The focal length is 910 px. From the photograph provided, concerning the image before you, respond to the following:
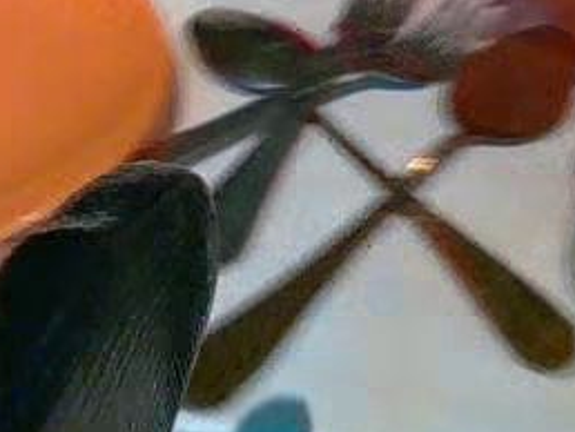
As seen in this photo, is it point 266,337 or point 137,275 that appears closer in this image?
point 137,275

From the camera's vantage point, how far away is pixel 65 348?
6.9 centimetres

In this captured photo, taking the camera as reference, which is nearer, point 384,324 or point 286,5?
point 384,324

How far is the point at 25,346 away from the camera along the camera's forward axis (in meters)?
0.068

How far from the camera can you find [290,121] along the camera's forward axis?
0.276 metres

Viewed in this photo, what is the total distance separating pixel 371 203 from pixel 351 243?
0.67 inches

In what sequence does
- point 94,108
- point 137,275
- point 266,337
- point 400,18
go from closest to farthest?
1. point 137,275
2. point 266,337
3. point 94,108
4. point 400,18

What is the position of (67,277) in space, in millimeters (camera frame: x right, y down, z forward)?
(-17, 5, 75)

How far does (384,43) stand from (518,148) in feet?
0.239

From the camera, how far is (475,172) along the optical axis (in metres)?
0.258

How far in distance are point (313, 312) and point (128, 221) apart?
0.446ft

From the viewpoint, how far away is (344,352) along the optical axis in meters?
0.206

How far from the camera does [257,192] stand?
24.9 cm

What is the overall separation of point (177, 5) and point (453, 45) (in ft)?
0.350

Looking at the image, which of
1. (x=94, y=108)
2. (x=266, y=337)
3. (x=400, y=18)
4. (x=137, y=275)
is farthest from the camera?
(x=400, y=18)

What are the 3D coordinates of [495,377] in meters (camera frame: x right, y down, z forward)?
(0.046, 0.036, 0.200)

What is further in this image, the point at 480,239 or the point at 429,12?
the point at 429,12

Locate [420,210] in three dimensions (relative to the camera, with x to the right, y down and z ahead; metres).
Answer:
(0.036, -0.001, 0.244)

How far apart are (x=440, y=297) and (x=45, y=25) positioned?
0.166 metres

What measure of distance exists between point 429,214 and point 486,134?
46mm

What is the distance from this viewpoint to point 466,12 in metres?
0.317

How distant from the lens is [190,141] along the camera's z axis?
10.43 inches

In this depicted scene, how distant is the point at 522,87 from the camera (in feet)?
0.939
